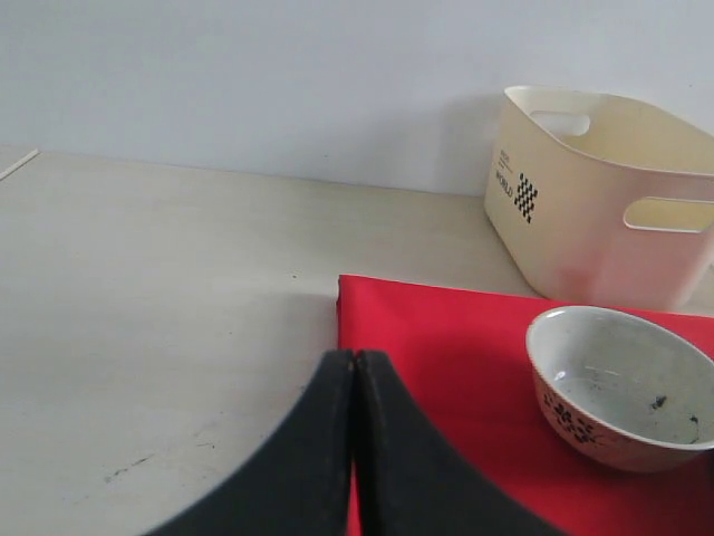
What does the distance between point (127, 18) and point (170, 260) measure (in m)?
0.29

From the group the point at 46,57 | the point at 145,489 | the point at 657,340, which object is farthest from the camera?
the point at 46,57

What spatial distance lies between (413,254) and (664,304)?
0.23 metres

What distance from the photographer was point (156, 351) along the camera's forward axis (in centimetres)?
40.0

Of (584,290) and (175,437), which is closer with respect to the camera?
(175,437)

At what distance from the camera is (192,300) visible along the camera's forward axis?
1.486 ft

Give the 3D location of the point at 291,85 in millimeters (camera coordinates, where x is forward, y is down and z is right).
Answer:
(636, -182, -73)

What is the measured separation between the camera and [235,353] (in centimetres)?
40.6

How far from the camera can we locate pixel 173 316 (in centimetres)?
43.3

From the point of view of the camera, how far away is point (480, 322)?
439mm

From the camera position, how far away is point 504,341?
0.42m

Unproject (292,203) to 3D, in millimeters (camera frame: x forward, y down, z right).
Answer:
(633, -46, -72)

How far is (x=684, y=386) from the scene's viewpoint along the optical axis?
35.2cm

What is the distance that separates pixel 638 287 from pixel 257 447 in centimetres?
35.7

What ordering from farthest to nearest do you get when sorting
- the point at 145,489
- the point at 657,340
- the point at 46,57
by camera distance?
1. the point at 46,57
2. the point at 657,340
3. the point at 145,489

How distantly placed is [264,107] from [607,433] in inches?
19.70

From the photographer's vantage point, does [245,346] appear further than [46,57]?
No

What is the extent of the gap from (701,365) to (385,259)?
0.28 metres

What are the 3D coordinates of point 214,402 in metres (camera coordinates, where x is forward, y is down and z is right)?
(0.364, 0.105, -0.093)

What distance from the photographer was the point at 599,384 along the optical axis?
1.254 feet

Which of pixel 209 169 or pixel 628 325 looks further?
pixel 209 169

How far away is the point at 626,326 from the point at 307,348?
22.6cm

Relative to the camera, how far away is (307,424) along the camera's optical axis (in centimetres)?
8.4
